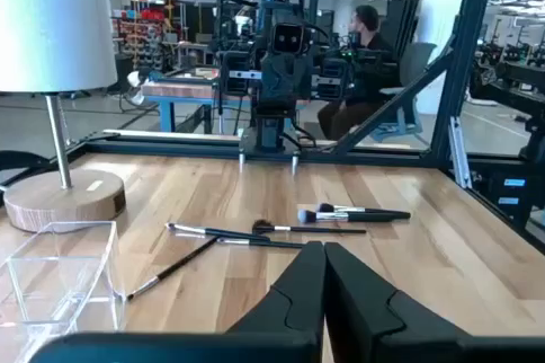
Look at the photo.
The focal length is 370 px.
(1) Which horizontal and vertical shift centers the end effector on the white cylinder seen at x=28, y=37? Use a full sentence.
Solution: Lining the jaws up with the white cylinder seen at x=28, y=37 requires a translation of 27.9 cm to the left and 8.3 cm up.
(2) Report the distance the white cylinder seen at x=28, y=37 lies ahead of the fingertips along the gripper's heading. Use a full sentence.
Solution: The gripper's remaining advance to be level with the white cylinder seen at x=28, y=37 is 29.8 cm.
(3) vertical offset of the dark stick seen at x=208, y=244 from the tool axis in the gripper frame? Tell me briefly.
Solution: You'd move 15.0 cm down.
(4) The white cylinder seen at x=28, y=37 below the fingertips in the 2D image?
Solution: No.
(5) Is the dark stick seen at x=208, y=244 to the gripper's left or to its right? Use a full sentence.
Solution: Horizontally, the dark stick seen at x=208, y=244 is offset from the gripper to the left.
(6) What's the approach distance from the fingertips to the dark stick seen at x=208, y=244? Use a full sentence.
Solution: Measured along the approach axis, the fingertips are short of the dark stick seen at x=208, y=244 by 30.5 cm.
